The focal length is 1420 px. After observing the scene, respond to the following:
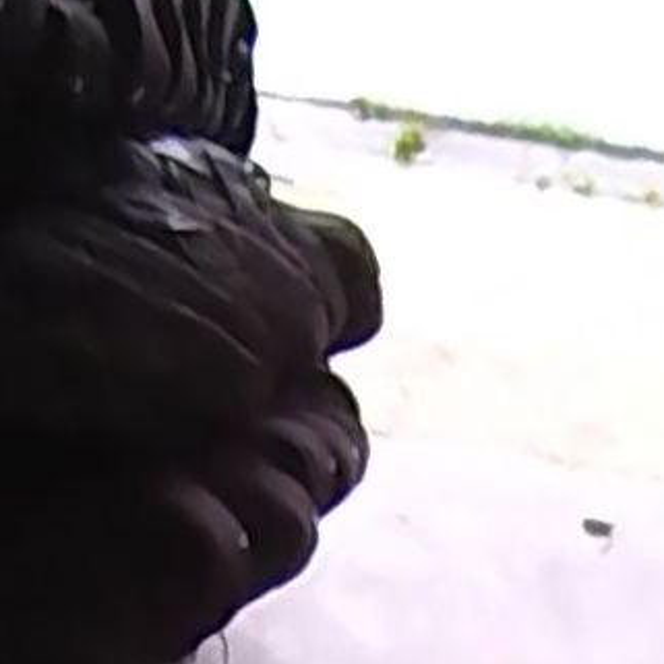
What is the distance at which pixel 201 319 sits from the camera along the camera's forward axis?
920 millimetres

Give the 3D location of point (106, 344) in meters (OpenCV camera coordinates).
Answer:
(-0.149, 0.008, 0.940)

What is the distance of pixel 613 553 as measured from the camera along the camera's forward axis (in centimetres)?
160.9

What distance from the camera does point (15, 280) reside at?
0.89 meters

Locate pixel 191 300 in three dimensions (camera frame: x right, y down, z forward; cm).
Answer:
(-8.9, -1.9, 90.5)

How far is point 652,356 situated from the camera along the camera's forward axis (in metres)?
1.99

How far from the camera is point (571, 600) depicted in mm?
1503

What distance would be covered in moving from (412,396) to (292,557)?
868 mm

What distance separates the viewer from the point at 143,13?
90.6 cm

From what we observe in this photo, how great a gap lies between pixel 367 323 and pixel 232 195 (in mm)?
158

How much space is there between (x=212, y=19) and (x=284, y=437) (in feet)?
0.93

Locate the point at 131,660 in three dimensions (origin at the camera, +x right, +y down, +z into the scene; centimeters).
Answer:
(-13.3, 21.7, 92.0)

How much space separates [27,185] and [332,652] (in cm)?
64.4

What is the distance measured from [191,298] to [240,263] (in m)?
0.07

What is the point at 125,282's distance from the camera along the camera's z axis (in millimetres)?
870

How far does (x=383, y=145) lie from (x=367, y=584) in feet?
4.01

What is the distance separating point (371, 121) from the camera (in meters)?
2.58

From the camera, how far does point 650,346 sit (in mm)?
2018
